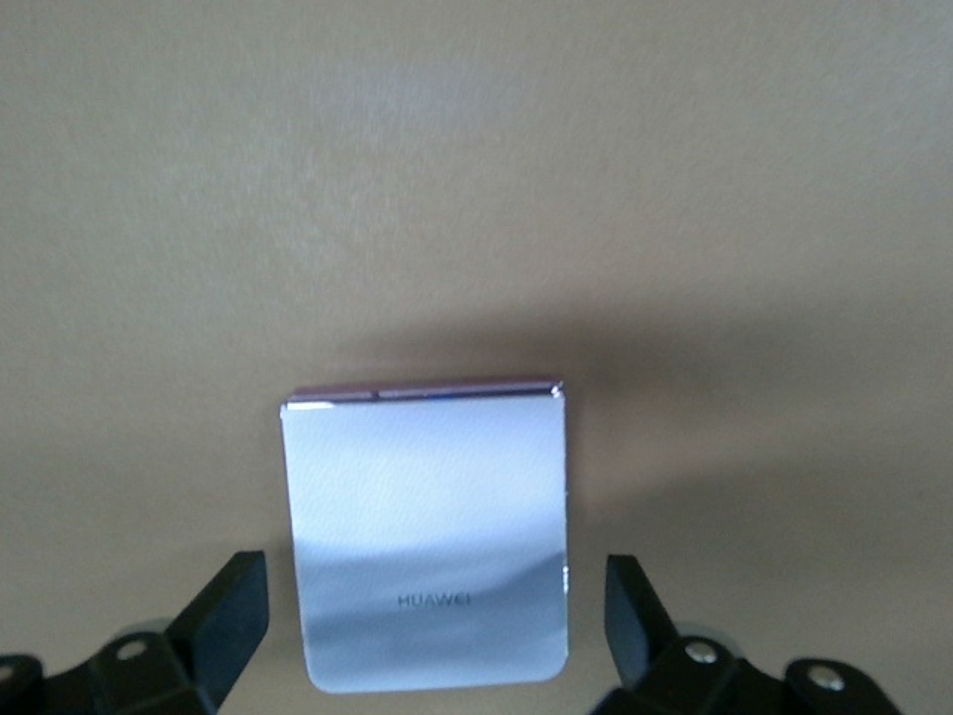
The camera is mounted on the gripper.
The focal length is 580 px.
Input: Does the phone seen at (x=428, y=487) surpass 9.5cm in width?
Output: Nope
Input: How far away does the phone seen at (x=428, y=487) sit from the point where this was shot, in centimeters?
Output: Approx. 15.1cm
